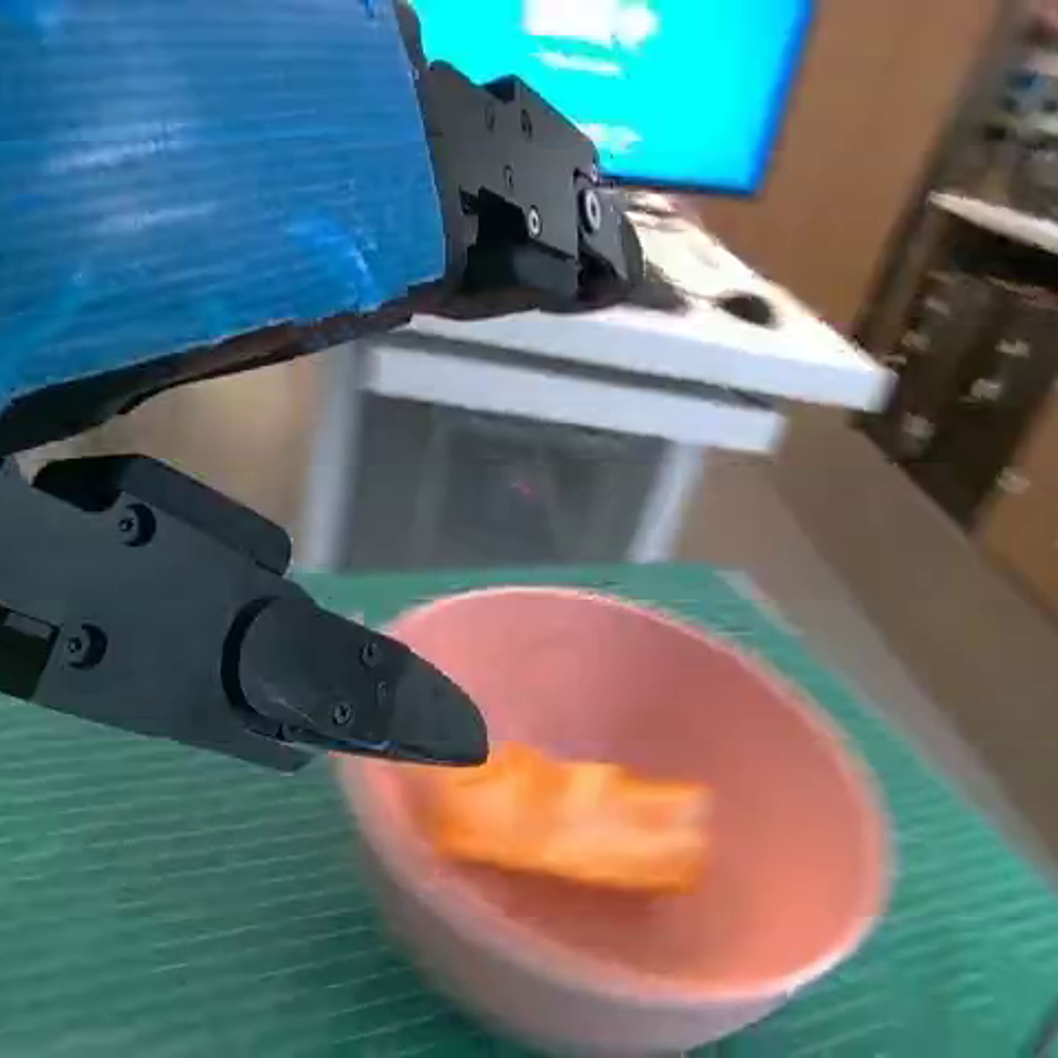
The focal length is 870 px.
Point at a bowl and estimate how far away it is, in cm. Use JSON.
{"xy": [574, 673], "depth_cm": 39.6}
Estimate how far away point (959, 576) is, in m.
2.37
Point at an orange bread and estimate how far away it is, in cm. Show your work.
Position in the image: (594, 825)
Edges: (558, 876), (580, 764)
Size in pixels = √((580 - 558)² + (876 - 764)²) = 114 px
Real size ≈ 4.2 cm
Distance = focal length × real size / size in pixels = 870 × 4.2 / 114 = 32.1 cm
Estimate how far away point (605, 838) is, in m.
0.33
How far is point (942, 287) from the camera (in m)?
2.76
